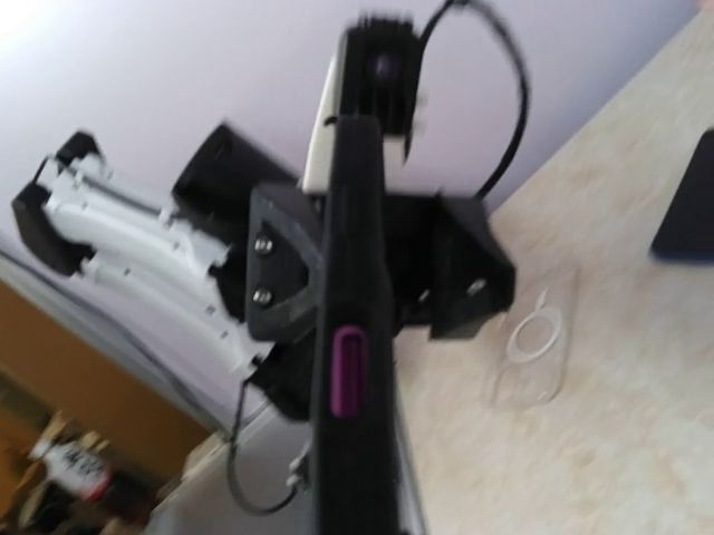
range to the spot at pixel (200, 470): 34.4 inches
distance from camera to the spot at pixel (522, 155): 28.7 inches
the spot at pixel (176, 454) camera depth: 64.9 inches
the spot at pixel (455, 136) depth (from camera): 28.1 inches
the spot at pixel (155, 440) z-depth: 63.9 inches
the spot at pixel (455, 136)–the spot at pixel (664, 444) distance: 18.9 inches
the spot at pixel (172, 35) behind the spot at pixel (664, 444) (depth): 12.1 inches
